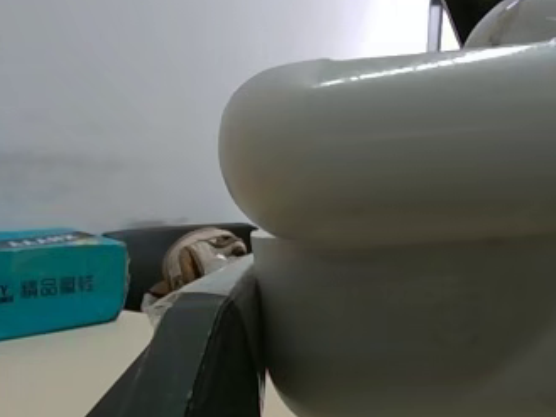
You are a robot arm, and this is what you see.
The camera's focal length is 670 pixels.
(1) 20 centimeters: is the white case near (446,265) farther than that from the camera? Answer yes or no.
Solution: No
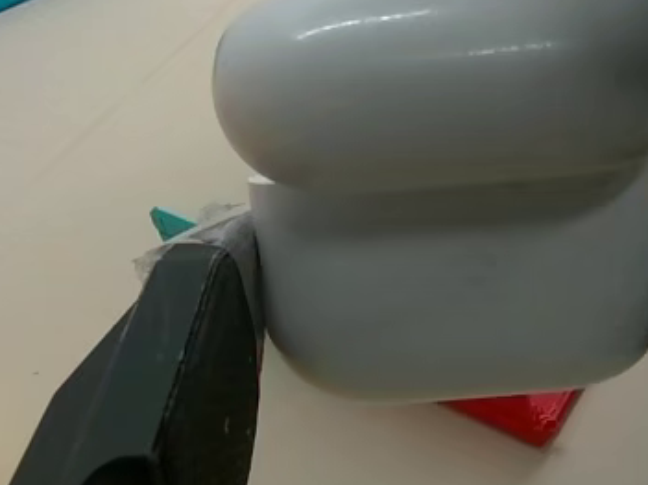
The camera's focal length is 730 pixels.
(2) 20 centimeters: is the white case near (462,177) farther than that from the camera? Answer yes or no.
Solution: No
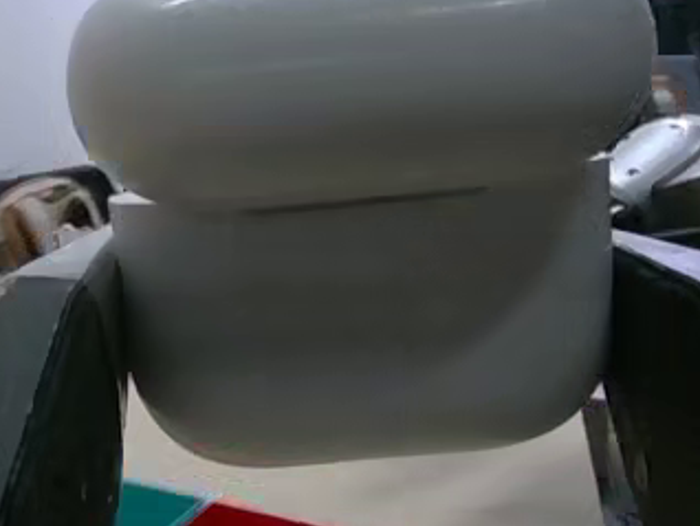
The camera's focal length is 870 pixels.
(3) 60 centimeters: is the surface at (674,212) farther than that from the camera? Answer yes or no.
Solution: No
